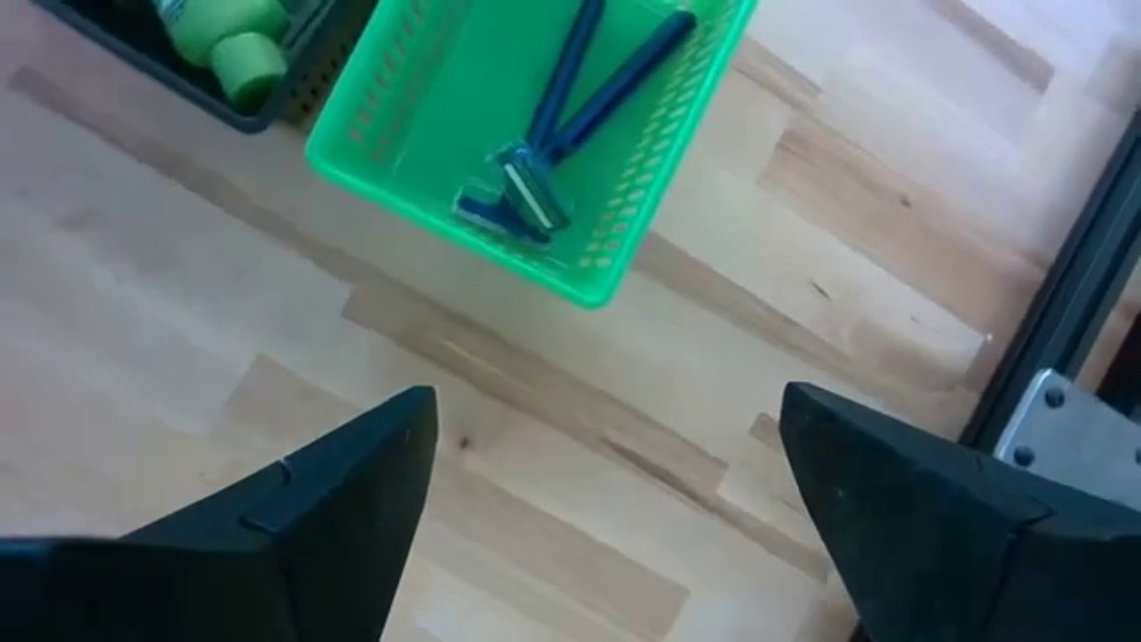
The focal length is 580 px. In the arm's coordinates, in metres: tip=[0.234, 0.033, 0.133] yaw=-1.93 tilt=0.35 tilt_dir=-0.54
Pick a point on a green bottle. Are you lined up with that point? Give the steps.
Green bottle: at (227, 32)
Where the gripper would land: (568, 354)
Error right in the picture ≈ -0.117 m
Error up in the picture ≈ 0.110 m
Picture right, in the arm's axes = (cos(yaw), sin(yaw)) = (cos(-1.93), sin(-1.93)) = (-0.352, -0.936)
Picture up, in the arm's axes = (-sin(yaw), cos(yaw)) = (0.936, -0.352)
Move = error right · picture right + error up · picture up = -0.117 · (-0.352, -0.936) + 0.110 · (0.936, -0.352) = (0.144, 0.071) m
Goal = tip + move = (0.234, 0.033) + (0.144, 0.071) = (0.378, 0.104) m
Distance to move = √(0.144² + 0.071²) = 0.161 m
Lined up (within 0.02 m)? 0.161 ≥ 0.02, so no
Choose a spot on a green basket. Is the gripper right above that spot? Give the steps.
Green basket: at (437, 91)
Where the gripper would land: (568, 354)
Error right in the picture ≈ -0.057 m
Error up in the picture ≈ 0.112 m
Picture right, in the arm's axes = (cos(yaw), sin(yaw)) = (cos(-1.93), sin(-1.93)) = (-0.352, -0.936)
Picture up, in the arm's axes = (-sin(yaw), cos(yaw)) = (0.936, -0.352)
Move = error right · picture right + error up · picture up = -0.057 · (-0.352, -0.936) + 0.112 · (0.936, -0.352) = (0.125, 0.014) m
Goal = tip + move = (0.234, 0.033) + (0.125, 0.014) = (0.359, 0.047) m
Distance to move = √(0.125² + 0.014²) = 0.126 m
Lined up (within 0.02 m)? 0.126 ≥ 0.02, so no
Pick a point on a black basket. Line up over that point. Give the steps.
Black basket: at (318, 59)
Where the gripper would land: (568, 354)
Error right in the picture ≈ -0.091 m
Error up in the picture ≈ 0.106 m
Picture right, in the arm's axes = (cos(yaw), sin(yaw)) = (cos(-1.93), sin(-1.93)) = (-0.352, -0.936)
Picture up, in the arm's axes = (-sin(yaw), cos(yaw)) = (0.936, -0.352)
Move = error right · picture right + error up · picture up = -0.091 · (-0.352, -0.936) + 0.106 · (0.936, -0.352) = (0.131, 0.048) m
Goal = tip + move = (0.234, 0.033) + (0.131, 0.048) = (0.365, 0.081) m
Distance to move = √(0.131² + 0.048²) = 0.140 m
Lined up before the move (within 0.02 m)? 0.140 ≥ 0.02, so no
